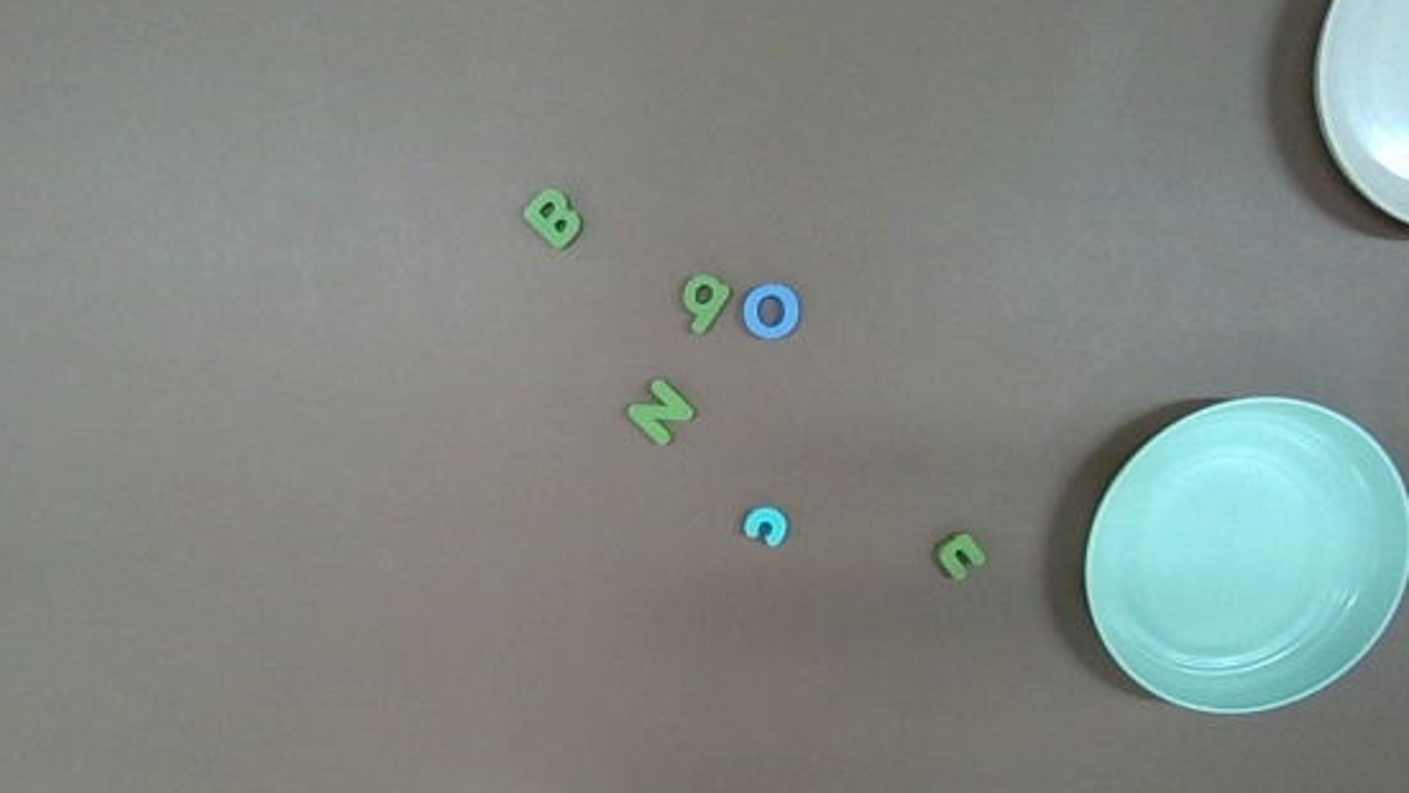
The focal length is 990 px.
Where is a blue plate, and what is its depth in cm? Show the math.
Pixel: (1249, 551)
Edge pixels: (1250, 400), (1250, 709)
Size in pixels = 709 - 400 = 309 px
True size ≈ 19.6 cm
Distance from the camera = focal length · true size / size in pixels = 990 · 19.6 / 309 = 62.8 cm
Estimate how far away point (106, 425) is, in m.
0.615
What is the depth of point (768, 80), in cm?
57.9
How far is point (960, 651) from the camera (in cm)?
63.9
